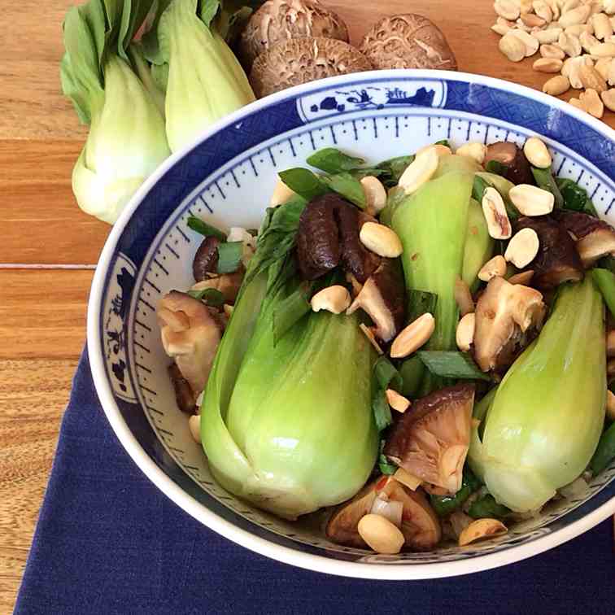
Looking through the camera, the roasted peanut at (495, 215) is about 32.9 centimeters away.
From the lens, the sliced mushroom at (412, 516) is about 29.7 centimeters away.
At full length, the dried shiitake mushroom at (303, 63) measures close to 4.6 centimeters.
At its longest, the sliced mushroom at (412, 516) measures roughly 3.0 centimeters.
